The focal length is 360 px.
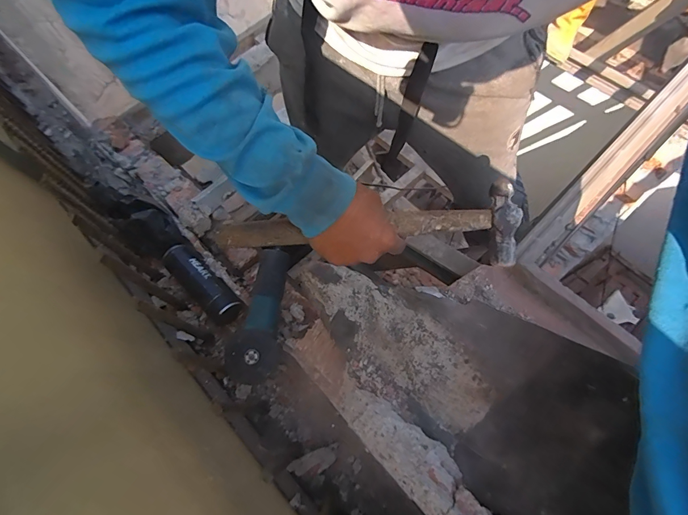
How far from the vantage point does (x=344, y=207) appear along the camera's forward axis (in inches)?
13.42

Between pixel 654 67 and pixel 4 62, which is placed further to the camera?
pixel 654 67

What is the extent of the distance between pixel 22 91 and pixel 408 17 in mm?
1499

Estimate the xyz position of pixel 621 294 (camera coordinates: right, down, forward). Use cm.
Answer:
(179.6, 24.0, 234.6)

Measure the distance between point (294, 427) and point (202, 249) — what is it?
18.34 inches

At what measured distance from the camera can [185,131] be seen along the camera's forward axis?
0.30 metres

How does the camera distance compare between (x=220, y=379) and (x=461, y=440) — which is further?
(x=220, y=379)

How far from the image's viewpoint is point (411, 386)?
0.45 m

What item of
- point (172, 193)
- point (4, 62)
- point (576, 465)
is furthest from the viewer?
point (4, 62)

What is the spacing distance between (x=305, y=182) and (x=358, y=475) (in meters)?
0.65

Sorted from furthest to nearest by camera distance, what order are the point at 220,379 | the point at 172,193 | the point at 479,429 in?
the point at 172,193 > the point at 220,379 > the point at 479,429

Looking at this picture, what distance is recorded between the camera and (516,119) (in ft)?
1.95

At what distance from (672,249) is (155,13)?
39.0 cm

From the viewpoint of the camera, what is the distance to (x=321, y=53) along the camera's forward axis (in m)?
0.57

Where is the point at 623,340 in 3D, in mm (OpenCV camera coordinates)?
(339, 100, 440)

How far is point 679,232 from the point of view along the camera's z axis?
22.7 centimetres

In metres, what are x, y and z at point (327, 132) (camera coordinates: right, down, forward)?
(-0.031, -0.240, 0.696)

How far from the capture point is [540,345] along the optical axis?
41.9cm

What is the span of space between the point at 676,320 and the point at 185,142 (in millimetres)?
375

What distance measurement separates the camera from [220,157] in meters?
0.31

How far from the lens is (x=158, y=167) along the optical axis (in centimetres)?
112.9

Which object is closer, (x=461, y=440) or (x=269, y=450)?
(x=461, y=440)

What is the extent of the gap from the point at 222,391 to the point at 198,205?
17.26 inches
